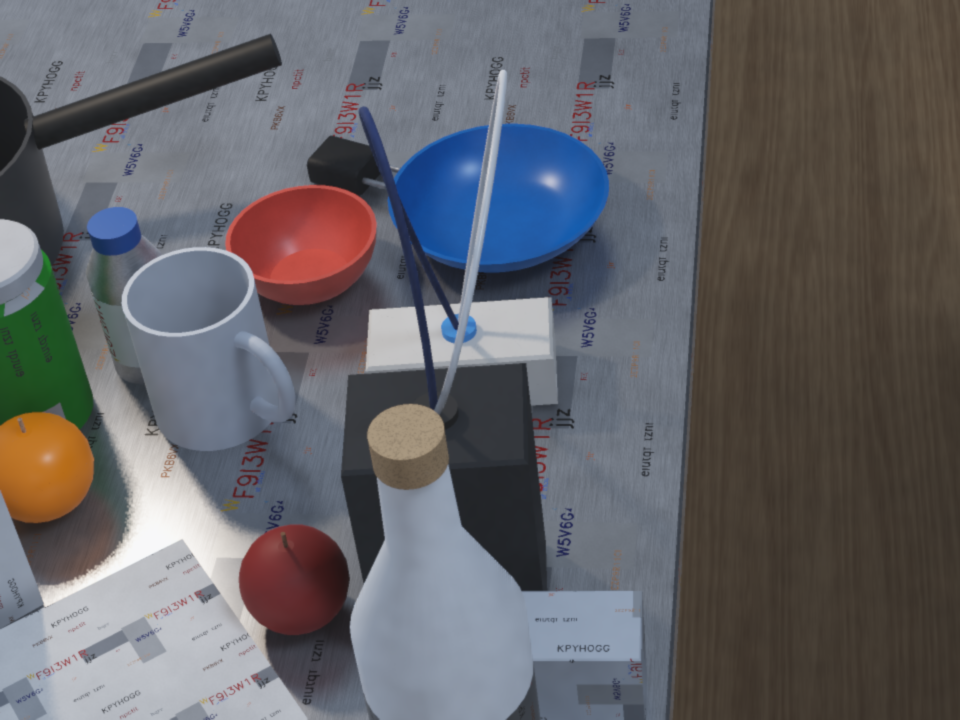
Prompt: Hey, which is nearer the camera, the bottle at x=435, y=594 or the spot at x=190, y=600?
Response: the bottle at x=435, y=594

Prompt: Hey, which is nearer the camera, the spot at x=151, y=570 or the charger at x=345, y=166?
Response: the spot at x=151, y=570

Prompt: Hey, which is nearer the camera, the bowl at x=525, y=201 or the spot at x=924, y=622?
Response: the bowl at x=525, y=201

